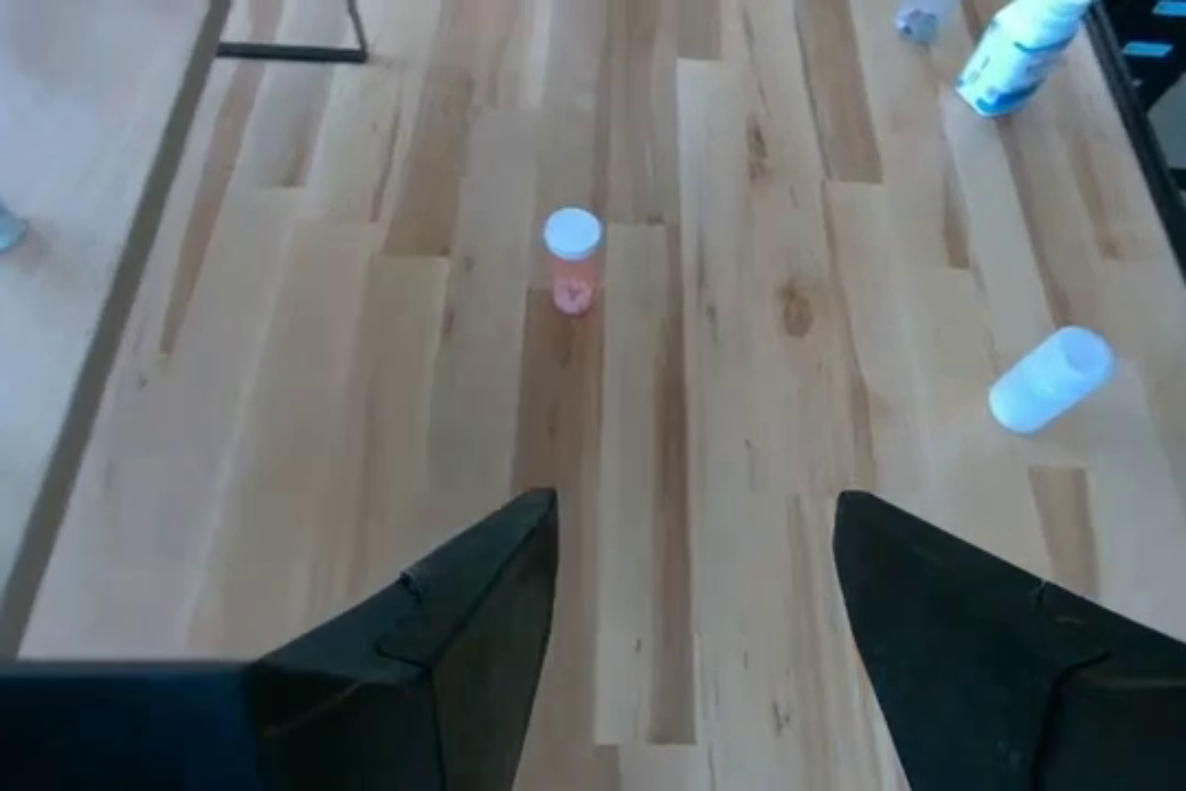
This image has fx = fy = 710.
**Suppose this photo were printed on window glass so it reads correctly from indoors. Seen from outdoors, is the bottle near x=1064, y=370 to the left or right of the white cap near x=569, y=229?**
left

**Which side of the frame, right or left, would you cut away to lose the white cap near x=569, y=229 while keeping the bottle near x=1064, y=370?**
left

